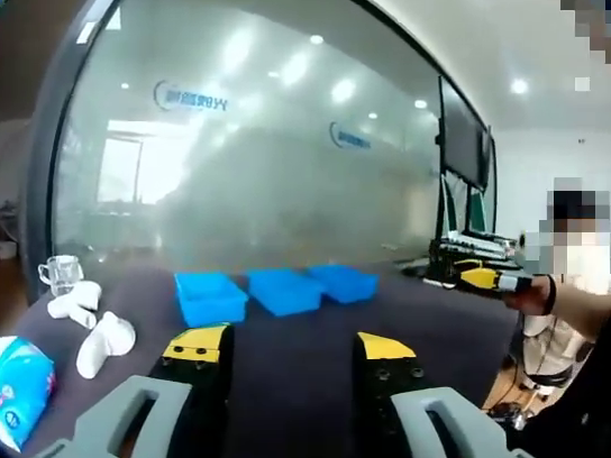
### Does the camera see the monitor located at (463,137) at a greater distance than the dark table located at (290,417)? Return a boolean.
True

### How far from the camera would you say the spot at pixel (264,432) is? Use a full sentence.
The spot at pixel (264,432) appears at a camera distance of 16.7 cm.

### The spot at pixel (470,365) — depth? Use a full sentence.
The camera sees the spot at pixel (470,365) at a depth of 26.7 cm.

